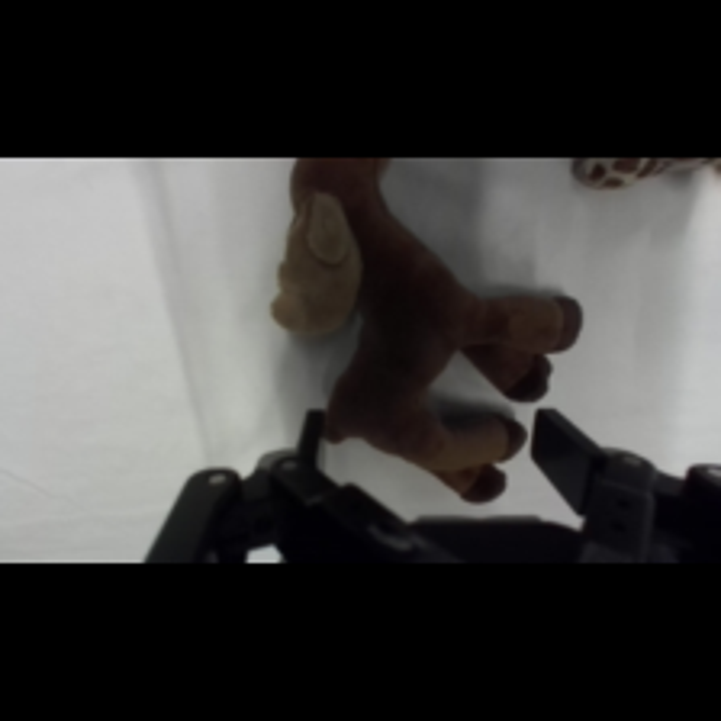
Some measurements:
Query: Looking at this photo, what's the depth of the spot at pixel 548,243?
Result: roughly 22.1 cm
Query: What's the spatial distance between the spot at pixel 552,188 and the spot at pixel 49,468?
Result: roughly 37.2 cm
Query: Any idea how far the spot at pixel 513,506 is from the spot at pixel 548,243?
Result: roughly 17.8 cm
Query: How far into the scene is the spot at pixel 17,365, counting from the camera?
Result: roughly 25.1 cm
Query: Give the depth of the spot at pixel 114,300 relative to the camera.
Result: roughly 23.7 cm
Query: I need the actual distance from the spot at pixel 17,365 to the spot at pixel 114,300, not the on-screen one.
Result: roughly 8.3 cm
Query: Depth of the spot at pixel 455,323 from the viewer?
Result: roughly 18.8 cm
